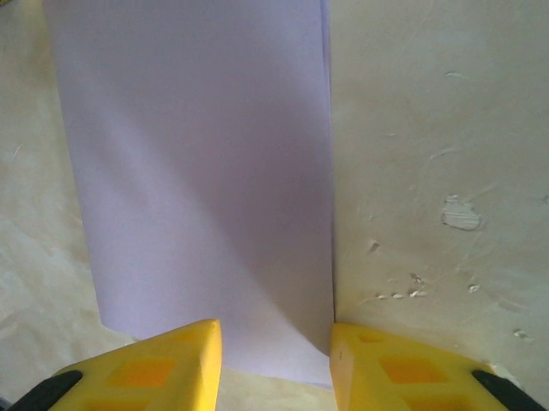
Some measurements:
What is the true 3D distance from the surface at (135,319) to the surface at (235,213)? About 7.2 cm, straight-line.
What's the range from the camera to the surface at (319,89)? Approximately 7.7 cm.
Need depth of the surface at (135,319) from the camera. I'd estimate 13.4 cm.
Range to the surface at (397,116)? Approximately 7.1 cm.
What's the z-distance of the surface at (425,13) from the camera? Somewhere near 6.4 cm.
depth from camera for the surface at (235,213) Somewhere near 9.7 cm.
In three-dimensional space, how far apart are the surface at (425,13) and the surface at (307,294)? 7.0 cm
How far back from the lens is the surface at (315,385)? It's roughly 10.0 cm from the lens.
